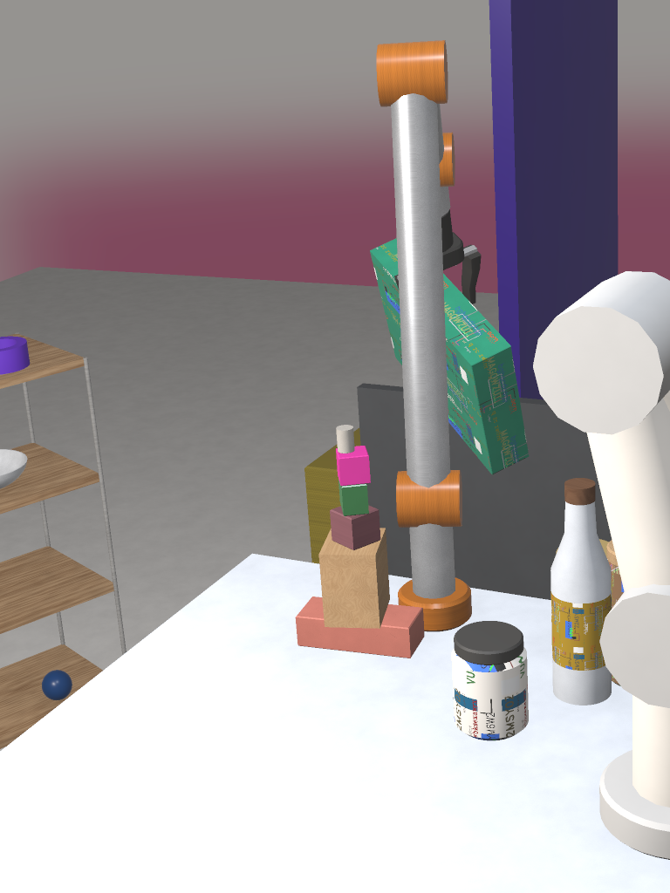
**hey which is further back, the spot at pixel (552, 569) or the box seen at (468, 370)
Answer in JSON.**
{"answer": "box seen at (468, 370)"}

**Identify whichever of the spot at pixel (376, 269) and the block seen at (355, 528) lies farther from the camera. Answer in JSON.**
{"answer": "spot at pixel (376, 269)"}

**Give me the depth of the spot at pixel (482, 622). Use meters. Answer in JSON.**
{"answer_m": 1.46}

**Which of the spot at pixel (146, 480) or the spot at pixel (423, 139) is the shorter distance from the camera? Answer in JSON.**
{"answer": "spot at pixel (423, 139)"}

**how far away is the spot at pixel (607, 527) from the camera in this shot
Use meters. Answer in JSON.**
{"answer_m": 2.04}

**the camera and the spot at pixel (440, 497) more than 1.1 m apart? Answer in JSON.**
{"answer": true}

